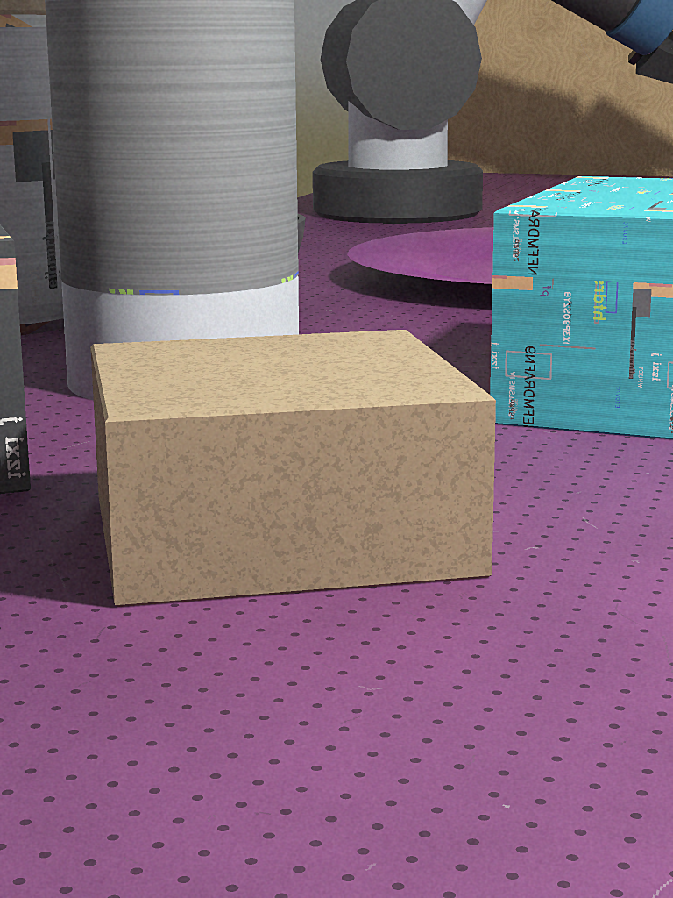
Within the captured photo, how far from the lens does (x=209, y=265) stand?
1.667 ft

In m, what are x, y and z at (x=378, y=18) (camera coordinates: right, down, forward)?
(0.028, -0.289, 0.990)

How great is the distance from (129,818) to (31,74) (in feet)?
1.45

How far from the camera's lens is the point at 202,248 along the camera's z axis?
50.6cm

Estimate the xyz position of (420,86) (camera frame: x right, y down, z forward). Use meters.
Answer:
(0.057, -0.248, 1.007)

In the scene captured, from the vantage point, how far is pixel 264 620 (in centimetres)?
32.9

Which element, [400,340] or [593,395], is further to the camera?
[593,395]

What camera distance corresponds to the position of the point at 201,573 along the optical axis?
1.110ft

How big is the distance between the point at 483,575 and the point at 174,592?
0.242 ft

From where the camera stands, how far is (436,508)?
346 millimetres

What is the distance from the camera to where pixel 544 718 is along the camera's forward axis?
0.28 m

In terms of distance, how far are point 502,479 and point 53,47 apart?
221 millimetres

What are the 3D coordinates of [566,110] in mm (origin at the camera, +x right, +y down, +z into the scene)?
(212, -312, 1358)

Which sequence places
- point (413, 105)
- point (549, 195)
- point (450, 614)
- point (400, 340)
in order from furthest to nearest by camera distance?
point (413, 105), point (549, 195), point (400, 340), point (450, 614)

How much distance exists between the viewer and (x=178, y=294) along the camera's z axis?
508mm

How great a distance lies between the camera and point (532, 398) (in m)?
0.48

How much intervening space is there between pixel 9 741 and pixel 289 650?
0.215 ft

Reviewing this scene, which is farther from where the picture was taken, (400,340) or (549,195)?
(549,195)

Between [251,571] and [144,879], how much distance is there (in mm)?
119

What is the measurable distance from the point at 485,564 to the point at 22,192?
0.35 metres

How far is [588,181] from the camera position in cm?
56.4

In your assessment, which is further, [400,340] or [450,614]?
[400,340]

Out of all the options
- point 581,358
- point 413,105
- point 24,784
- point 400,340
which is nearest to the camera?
point 24,784
